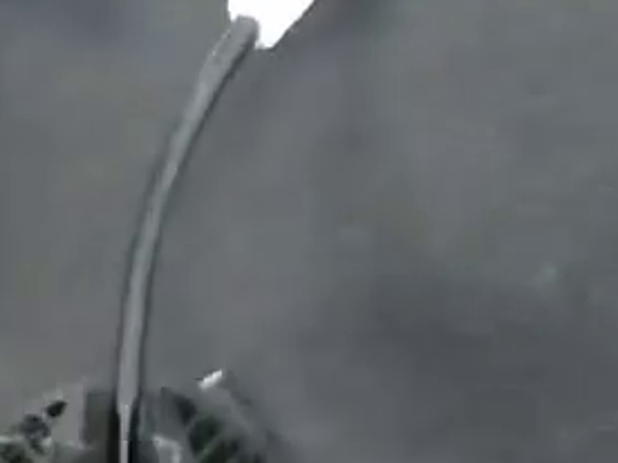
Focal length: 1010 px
**Along the viewing direction, how far away is pixel (435,265)?**
0.186 metres

**How much is the distance from pixel (424,426) to pixel (361,25)?**
0.077 metres

**which one closer to camera, pixel (424,426) or pixel (361,25)?**
Pixel (361,25)

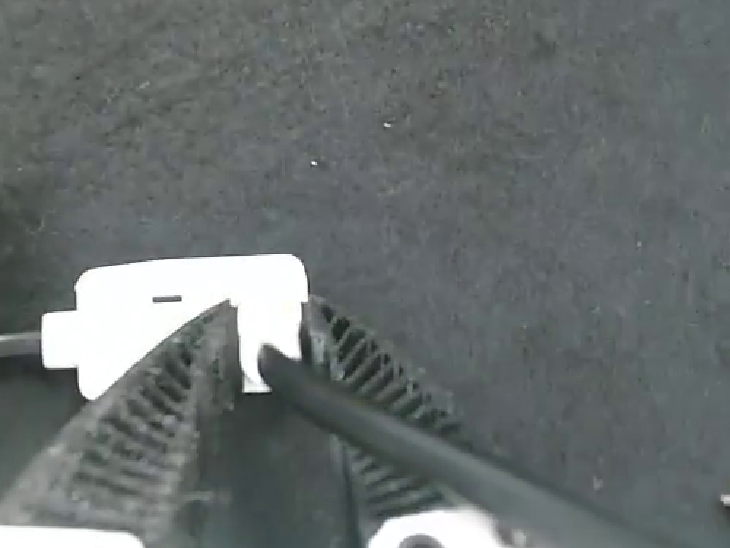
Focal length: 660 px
**Along the viewing direction, how far away is pixel (530,195)?**
0.189 metres

**How much is the distance from pixel (530,195) to the black-clothed desk at (517,114)?**
0.023 metres

**which one closer to camera, pixel (9,170) or the black-clothed desk at (517,114)?**
Pixel (9,170)

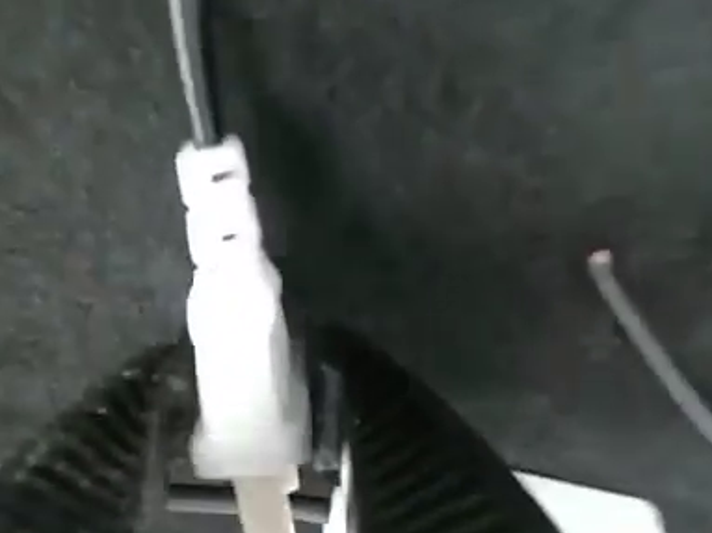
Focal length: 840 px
**Along the viewing direction, how far away is the slim white plug at (235,312)?**
0.106 metres

**How much is the distance from the slim white plug at (235,312) to pixel (623,153)?**
0.052 metres

